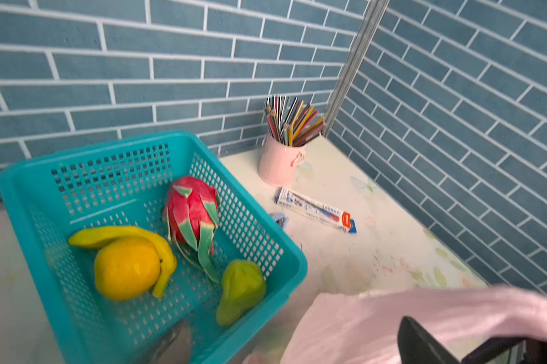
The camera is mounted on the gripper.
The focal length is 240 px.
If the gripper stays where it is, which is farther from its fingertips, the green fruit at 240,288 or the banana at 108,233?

the banana

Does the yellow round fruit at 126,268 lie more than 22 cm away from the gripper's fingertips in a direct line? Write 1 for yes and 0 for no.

1

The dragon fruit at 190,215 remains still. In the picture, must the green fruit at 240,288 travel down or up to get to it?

up

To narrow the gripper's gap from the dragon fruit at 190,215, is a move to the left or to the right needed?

left

